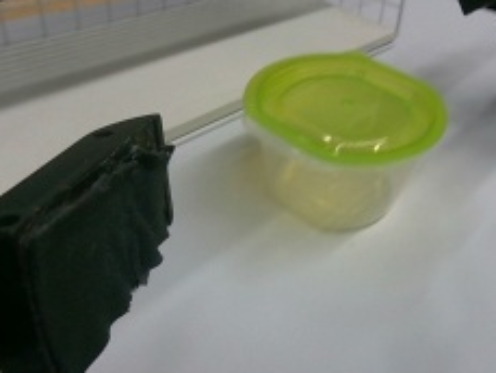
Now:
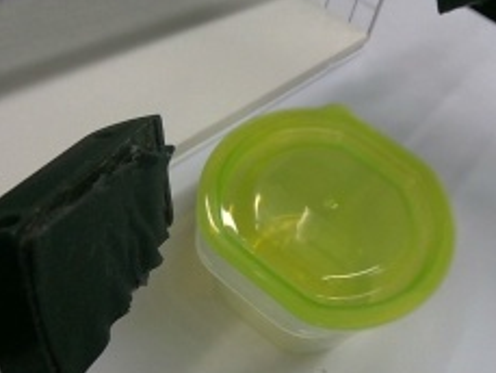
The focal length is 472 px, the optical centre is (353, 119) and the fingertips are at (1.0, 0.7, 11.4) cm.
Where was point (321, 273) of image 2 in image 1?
[337, 142]
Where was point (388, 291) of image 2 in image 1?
[391, 146]
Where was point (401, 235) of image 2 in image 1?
[402, 122]
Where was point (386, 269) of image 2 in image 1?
[389, 137]
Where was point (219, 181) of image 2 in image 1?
[258, 97]
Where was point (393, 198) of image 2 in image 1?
[397, 106]
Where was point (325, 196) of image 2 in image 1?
[345, 108]
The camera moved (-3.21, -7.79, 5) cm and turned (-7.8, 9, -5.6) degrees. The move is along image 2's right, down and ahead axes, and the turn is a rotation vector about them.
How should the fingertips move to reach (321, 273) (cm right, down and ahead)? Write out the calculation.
Same point in image 1: (337, 142)
Lens distortion: small
Without the rotation = (337, 142) rotated by (7.8, -9, 5.6) degrees = (263, 72)
Parallax in y = 72 − 273 = -201 px
Pixels from centre = 72 − 119 = -47 px
Depth = (focal length × move down − pixels from centre × move ahead) / parallax = (472 × (-7.79) − (-47) × 5) / (-201) = (-3676.88 − (-235)) / (-201) = -3441.88 / (-201) = 17.1 cm
Right of the camera = (x − centre x) × depth / focal length = (321 − 353) × 17.1 / 472 = -1.2 cm
Down from the camera = (y − centre y) × depth / focal length = (273 − 119) × 17.1 / 472 = 5.6 cm
Offset = (right, down, depth) − fingertips = (-1.2, 5.6, 17.1) − (1.0, 0.7, 11.4) = (-2.2, 4.9, 5.7) cm
Would closing now pinch that exact spot? no
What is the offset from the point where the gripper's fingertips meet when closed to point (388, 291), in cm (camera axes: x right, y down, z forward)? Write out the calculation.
Same point in image 1: (391, 146)
Lens distortion: small
Without the rotation = (391, 146) rotated by (7.8, -9, 5.6) degrees = (317, 82)
Parallax in y = 82 − 291 = -209 px
Pixels from centre = 82 − 119 = -37 px
Depth = (focal length × move down − pixels from centre × move ahead) / parallax = (472 × (-7.79) − (-37) × 5) / (-209) = (-3676.88 − (-185)) / (-209) = -3491.88 / (-209) = 16.7 cm
Right of the camera = (x − centre x) × depth / focal length = (388 − 353) × 16.7 / 472 = 1.2 cm
Down from the camera = (y − centre y) × depth / focal length = (291 − 119) × 16.7 / 472 = 6.1 cm
Offset = (right, down, depth) − fingertips = (1.2, 6.1, 16.7) − (1.0, 0.7, 11.4) = (0.2, 5.4, 5.3) cm
Would closing now pinch that exact spot? no
